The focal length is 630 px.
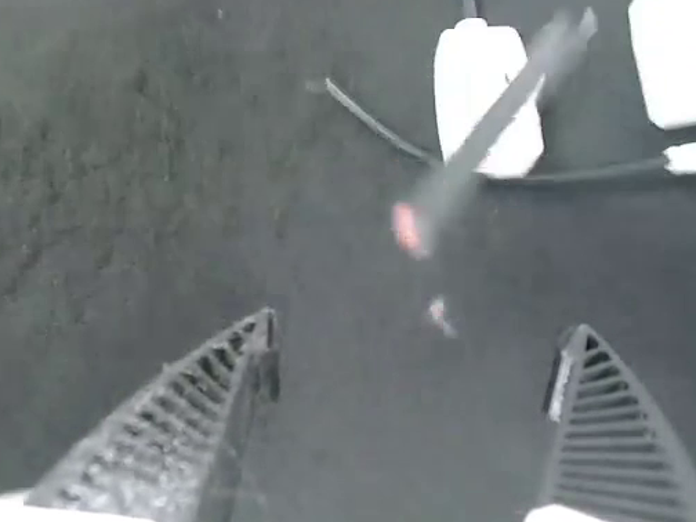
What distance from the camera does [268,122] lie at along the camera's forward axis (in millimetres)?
231

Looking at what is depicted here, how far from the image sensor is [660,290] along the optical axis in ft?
0.710

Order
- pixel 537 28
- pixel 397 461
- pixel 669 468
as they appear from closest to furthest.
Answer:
pixel 669 468, pixel 397 461, pixel 537 28

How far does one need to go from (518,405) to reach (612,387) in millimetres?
104

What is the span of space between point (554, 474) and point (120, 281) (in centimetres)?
17.6

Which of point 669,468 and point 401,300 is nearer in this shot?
point 669,468

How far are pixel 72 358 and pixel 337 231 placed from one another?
0.342ft

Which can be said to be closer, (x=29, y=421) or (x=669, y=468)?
(x=669, y=468)

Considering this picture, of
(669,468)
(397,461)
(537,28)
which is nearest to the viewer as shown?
(669,468)

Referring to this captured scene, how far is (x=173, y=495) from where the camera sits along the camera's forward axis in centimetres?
8.3

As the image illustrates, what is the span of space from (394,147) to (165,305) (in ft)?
0.330

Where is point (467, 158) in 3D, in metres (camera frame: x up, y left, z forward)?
(0.036, -0.042, 0.223)

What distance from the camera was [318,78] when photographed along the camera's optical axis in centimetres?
23.3

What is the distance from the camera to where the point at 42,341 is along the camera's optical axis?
222 millimetres

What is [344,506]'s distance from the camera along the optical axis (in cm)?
21.0

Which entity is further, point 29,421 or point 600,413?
point 29,421

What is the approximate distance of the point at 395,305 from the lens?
0.219 m

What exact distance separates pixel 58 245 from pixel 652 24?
0.224 m

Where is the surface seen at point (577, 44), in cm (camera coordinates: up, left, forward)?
(7.9, -8.4, 23.1)

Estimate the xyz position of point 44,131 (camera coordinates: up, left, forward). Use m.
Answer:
(0.049, 0.115, 0.234)

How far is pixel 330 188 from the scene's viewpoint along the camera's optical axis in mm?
226

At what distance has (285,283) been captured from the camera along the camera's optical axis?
0.222 metres

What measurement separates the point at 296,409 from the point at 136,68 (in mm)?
142
